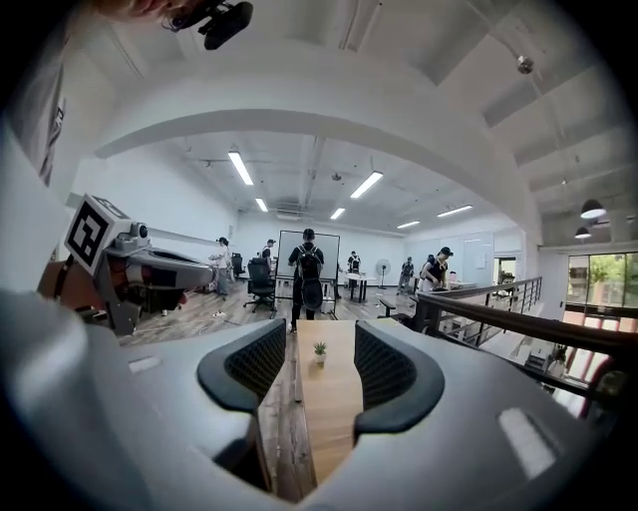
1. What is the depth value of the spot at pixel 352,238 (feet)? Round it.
22 feet
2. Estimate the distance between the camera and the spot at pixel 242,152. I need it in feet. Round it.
10 feet
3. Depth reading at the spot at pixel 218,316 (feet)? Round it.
8 feet
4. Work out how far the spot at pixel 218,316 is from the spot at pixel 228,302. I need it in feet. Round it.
3 feet
